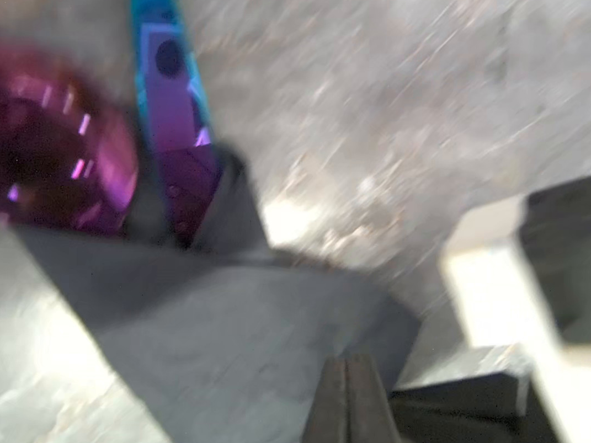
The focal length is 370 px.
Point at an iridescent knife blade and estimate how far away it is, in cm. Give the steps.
Location: (174, 107)
Edge pixels: (139, 104), (202, 87)
Span in pixels = √((202 - 139)² + (104 - 87)²) = 65 px
Real span ≈ 1.8 cm
Depth = focal length × real span / span in pixels = 370 × 1.8 / 65 = 10.2 cm
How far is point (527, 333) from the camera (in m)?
0.09
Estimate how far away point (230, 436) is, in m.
0.15
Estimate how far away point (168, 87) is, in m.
0.11
